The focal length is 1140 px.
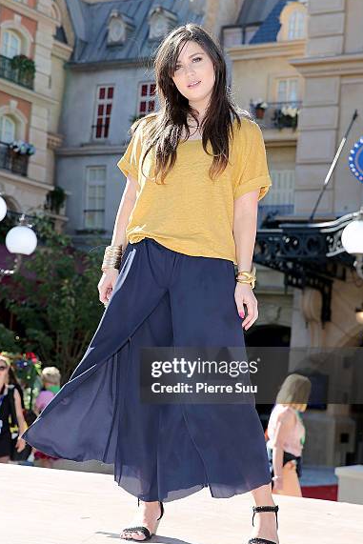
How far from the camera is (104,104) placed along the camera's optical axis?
32.9 meters

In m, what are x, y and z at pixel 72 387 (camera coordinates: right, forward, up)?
(-0.38, 3.97, -0.40)

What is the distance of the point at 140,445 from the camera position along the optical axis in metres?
3.96

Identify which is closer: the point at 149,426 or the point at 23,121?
the point at 149,426

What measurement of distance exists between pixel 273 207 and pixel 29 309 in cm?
920

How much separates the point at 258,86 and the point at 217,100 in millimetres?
25378

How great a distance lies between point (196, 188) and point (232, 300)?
16.6 inches

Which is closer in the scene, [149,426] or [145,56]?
[149,426]

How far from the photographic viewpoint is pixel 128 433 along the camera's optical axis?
396cm

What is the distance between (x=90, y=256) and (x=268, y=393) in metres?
4.39

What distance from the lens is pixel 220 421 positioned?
3884 millimetres

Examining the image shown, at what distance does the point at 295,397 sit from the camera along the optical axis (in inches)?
344

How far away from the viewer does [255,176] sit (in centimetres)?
411

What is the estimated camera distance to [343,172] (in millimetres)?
20814

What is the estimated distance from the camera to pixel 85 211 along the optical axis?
3242cm

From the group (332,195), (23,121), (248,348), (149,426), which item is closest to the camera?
(149,426)

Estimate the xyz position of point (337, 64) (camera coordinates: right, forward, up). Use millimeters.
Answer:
(2914, 21185, 3873)

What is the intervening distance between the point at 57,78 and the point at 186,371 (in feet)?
99.3

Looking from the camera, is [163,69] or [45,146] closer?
[163,69]

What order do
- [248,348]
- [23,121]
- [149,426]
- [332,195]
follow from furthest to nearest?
[23,121], [248,348], [332,195], [149,426]

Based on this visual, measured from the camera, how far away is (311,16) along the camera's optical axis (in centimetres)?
2166

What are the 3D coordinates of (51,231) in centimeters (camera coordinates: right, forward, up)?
(-244, 2142, 77)

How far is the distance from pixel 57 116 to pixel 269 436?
84.8 feet
